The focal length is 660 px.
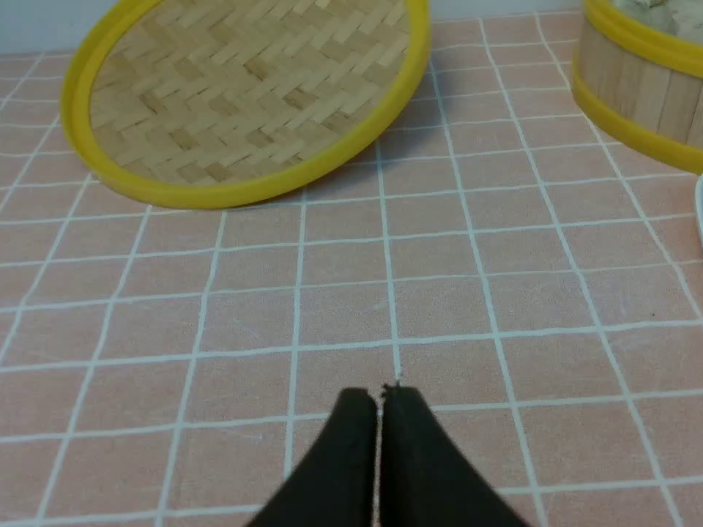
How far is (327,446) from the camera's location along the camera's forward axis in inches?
3.66

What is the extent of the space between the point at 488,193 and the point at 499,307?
0.093 metres

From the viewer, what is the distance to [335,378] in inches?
11.49

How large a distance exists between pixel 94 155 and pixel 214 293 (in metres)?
0.141

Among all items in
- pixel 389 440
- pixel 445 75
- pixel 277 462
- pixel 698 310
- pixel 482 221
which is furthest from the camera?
pixel 445 75

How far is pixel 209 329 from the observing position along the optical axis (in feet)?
1.039

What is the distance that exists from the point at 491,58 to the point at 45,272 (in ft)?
1.166

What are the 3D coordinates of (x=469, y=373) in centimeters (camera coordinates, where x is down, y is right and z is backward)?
(4.9, 5.2, -29.1)

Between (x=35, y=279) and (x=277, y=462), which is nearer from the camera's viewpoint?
(x=277, y=462)

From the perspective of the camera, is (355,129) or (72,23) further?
(72,23)

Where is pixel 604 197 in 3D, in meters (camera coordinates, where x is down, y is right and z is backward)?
(-0.038, 0.146, -0.380)

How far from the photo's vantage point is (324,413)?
0.913ft

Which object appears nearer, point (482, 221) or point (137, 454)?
point (137, 454)

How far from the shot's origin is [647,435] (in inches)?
10.39

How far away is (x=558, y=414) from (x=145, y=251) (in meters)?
0.228

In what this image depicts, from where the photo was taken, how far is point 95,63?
45.1 centimetres

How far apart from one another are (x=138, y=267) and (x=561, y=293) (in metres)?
0.218

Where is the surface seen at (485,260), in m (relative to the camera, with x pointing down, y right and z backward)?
(-0.002, 0.070, -0.345)

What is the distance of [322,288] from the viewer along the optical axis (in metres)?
0.334

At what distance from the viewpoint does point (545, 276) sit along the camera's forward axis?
1.096 ft

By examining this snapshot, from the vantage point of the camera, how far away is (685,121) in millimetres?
381

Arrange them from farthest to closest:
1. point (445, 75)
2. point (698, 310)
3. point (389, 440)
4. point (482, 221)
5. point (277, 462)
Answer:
point (445, 75)
point (482, 221)
point (698, 310)
point (277, 462)
point (389, 440)

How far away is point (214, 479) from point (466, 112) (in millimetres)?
305
